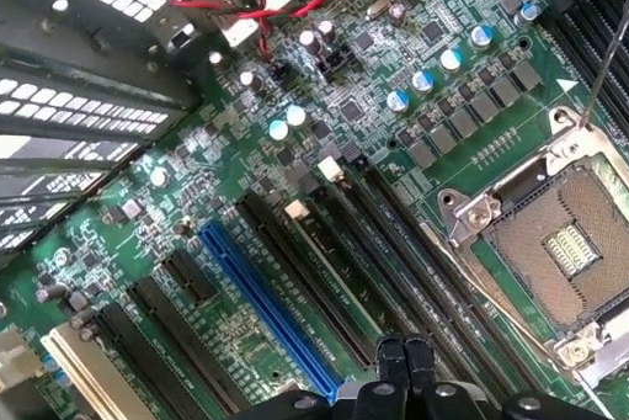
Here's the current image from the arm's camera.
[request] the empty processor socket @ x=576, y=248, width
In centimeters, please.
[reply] Something like 4.9 centimetres.
